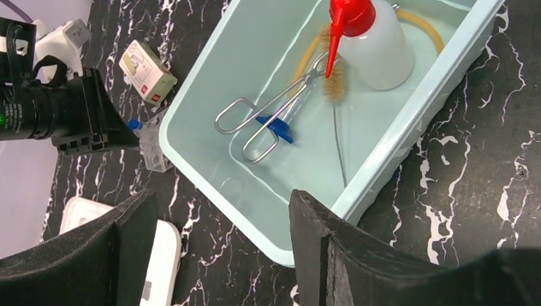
Estimate the depth separation of the spot at (518, 132) relative to the spot at (93, 231). Roughly is fine. Answer: The spot at (518, 132) is farther by 0.26 metres.
Tell me how far it is between the spot at (11, 128) and the spot at (246, 197). Roughly is fine. Answer: approx 0.24 metres
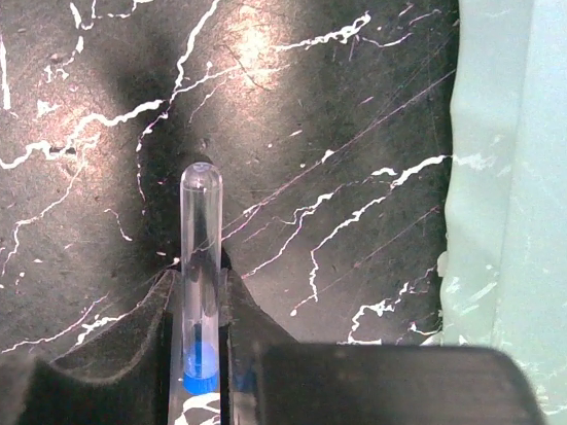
Estimate the depth separation of the spot at (141, 240) relative to the spot at (170, 297). Roughly is fine. Answer: The spot at (141, 240) is farther by 0.03 metres.
Tell me how far it is between the spot at (174, 46) and the spot at (280, 60). Roughly is fine. Answer: approx 0.03 metres
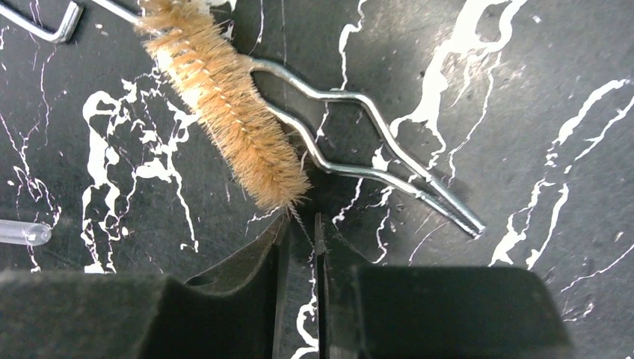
Estimate the depth separation of the spot at (67, 176) relative to the spot at (417, 212). Roughly is fine. Answer: The spot at (67, 176) is farther by 0.03 metres.
Tell me how far it is between the spot at (479, 218) and the spot at (511, 161). Roughly is fine. Answer: approx 0.03 metres
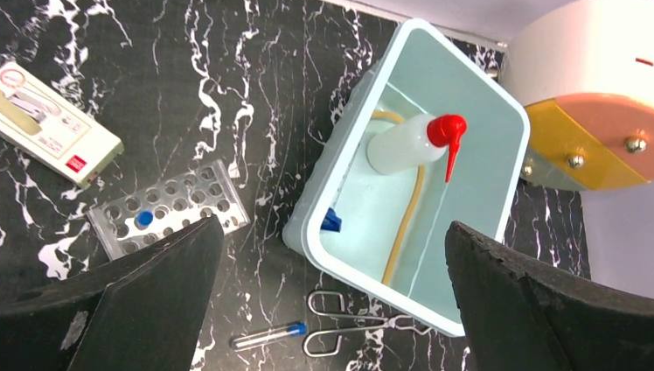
Tell me how far it is between the spot at (464, 308) and the spot at (268, 143). Roughly is fine. Answer: approx 0.37 metres
